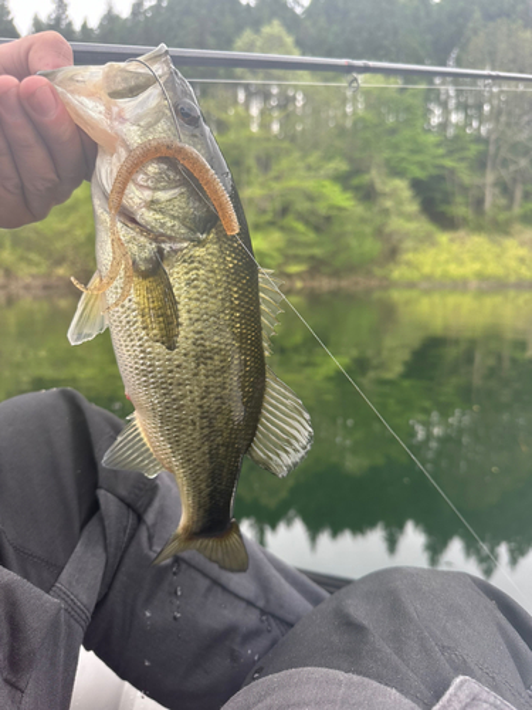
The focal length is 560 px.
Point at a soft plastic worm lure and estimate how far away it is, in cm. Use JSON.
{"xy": [121, 189], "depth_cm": 29.1}
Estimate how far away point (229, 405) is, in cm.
38.8
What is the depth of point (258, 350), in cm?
37.2
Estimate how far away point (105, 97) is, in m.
0.326
